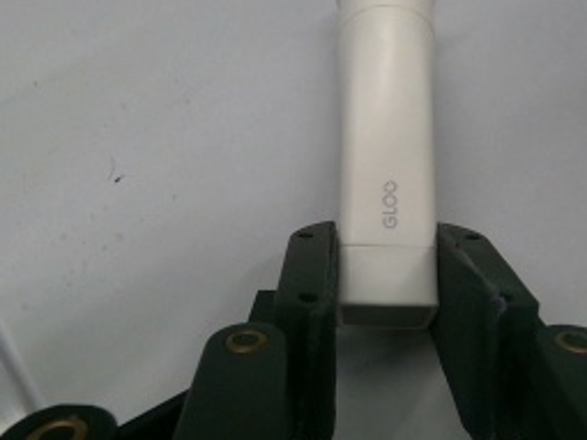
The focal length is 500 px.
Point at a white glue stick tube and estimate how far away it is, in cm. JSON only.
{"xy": [387, 125], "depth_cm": 9.5}
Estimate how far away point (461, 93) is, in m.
0.135
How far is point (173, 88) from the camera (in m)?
0.135
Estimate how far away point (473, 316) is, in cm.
7.9
